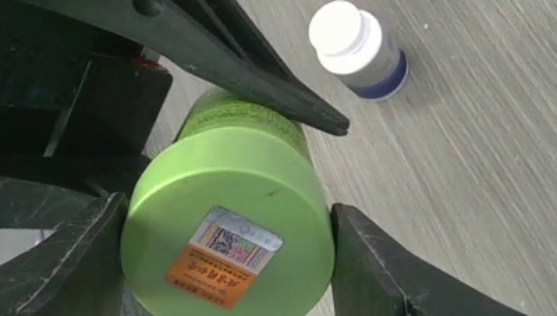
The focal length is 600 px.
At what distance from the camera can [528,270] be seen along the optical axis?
40.1cm

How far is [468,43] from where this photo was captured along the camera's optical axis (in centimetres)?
46.2

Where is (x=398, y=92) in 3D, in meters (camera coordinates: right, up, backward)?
(0.094, 0.052, -0.479)

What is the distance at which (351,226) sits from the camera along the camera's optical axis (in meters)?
0.127

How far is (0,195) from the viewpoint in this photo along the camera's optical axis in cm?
18.6

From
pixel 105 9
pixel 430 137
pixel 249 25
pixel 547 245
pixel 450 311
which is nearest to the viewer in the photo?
pixel 450 311

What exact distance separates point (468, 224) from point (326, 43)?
160mm

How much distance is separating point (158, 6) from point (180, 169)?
0.077 meters

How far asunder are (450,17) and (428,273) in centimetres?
41.1

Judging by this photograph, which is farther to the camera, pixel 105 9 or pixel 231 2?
pixel 231 2

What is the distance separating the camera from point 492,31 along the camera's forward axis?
0.455 metres

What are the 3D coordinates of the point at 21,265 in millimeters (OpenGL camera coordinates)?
(-43, -18, -97)

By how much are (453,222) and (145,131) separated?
26.1cm

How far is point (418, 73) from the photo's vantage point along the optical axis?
475mm

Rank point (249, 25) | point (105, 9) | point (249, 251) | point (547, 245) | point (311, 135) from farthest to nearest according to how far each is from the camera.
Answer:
1. point (311, 135)
2. point (547, 245)
3. point (249, 25)
4. point (105, 9)
5. point (249, 251)

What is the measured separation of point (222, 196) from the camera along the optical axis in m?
0.126

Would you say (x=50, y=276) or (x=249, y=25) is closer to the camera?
(x=50, y=276)

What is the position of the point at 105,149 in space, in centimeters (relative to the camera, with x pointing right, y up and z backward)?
(-7.0, 0.3, -23.9)

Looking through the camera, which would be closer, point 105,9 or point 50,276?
point 50,276

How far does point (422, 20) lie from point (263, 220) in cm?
39.4

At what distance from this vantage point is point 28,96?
0.197 metres

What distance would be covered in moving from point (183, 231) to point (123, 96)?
4.56 inches

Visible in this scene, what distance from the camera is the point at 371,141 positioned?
1.576 ft
